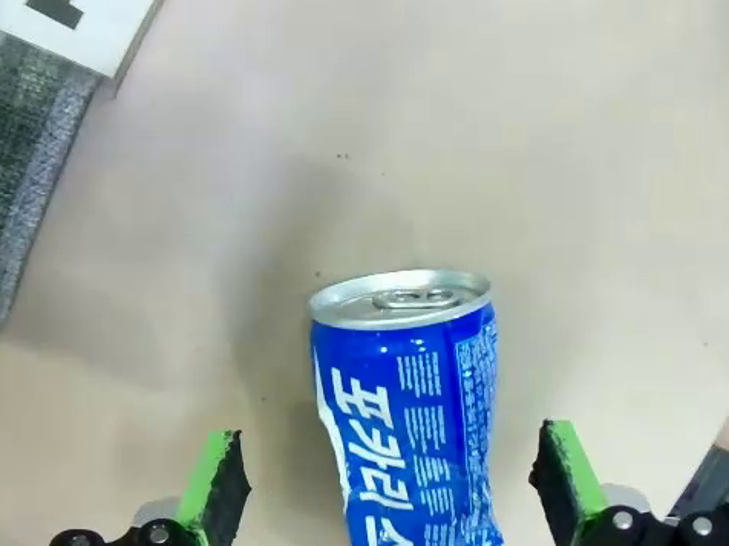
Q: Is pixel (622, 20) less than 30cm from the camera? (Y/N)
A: Y
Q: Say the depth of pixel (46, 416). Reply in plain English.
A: That's 16.6cm.
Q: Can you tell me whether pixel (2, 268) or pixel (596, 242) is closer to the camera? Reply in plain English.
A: pixel (2, 268)
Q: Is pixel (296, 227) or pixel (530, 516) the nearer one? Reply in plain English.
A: Pixel (296, 227), by the look of it.
